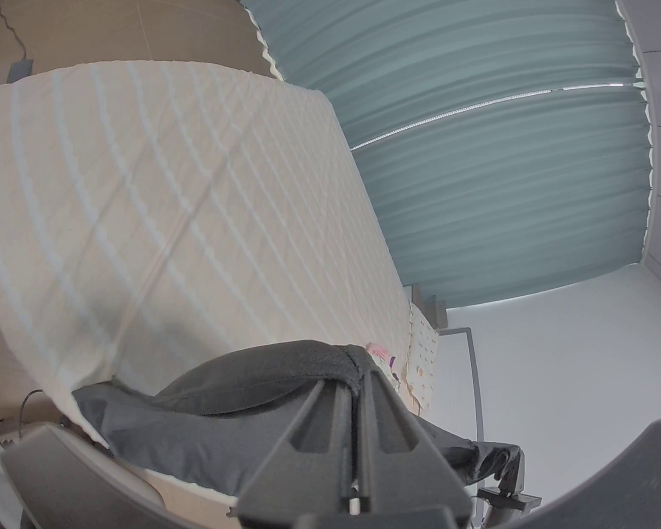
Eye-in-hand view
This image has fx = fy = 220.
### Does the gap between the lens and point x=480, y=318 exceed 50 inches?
Yep

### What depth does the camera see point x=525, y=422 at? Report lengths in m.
0.873

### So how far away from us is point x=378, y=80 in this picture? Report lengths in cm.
119.1

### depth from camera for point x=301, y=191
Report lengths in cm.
69.0

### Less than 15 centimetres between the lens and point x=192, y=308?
Nope

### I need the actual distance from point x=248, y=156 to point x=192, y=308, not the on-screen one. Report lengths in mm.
384

